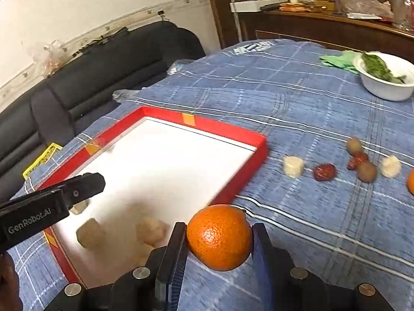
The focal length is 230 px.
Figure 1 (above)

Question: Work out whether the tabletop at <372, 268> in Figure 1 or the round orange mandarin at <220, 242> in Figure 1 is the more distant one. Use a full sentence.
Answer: From the camera's viewpoint, the farther of the tabletop at <372, 268> in Figure 1 and the round orange mandarin at <220, 242> in Figure 1 is the tabletop.

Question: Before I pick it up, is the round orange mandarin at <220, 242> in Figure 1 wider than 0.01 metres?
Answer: Yes

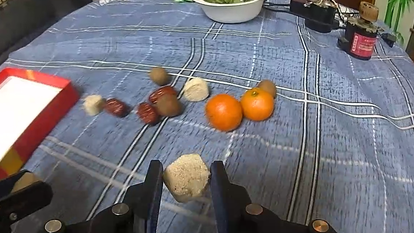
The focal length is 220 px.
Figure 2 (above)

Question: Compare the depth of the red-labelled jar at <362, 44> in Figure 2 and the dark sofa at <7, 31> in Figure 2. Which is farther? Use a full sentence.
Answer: Of the red-labelled jar at <362, 44> in Figure 2 and the dark sofa at <7, 31> in Figure 2, the more remote from the camera is the dark sofa.

